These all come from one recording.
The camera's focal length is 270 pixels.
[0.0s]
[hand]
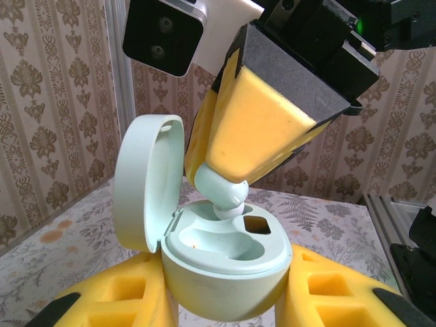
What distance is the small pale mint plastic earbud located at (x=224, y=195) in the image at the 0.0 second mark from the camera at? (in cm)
9.7 centimeters.
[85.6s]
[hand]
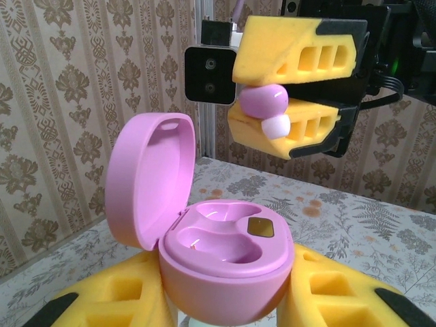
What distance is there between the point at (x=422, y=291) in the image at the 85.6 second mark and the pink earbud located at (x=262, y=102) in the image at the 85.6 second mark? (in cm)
50.3 centimeters.
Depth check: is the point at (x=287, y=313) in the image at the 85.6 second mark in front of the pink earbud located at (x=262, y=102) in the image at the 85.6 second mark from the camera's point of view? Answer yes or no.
Yes.
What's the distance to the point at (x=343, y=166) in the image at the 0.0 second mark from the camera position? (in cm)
72.3 centimeters.
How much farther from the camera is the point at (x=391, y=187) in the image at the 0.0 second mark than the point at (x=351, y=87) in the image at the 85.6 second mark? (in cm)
55.5 centimeters.
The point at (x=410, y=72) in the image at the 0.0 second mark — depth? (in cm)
59.9 centimeters.
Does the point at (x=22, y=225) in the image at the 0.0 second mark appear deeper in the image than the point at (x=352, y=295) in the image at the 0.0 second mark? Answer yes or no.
Yes.
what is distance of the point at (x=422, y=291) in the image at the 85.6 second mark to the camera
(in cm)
42.7 centimeters.
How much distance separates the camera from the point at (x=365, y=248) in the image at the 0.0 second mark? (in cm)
54.1 centimeters.
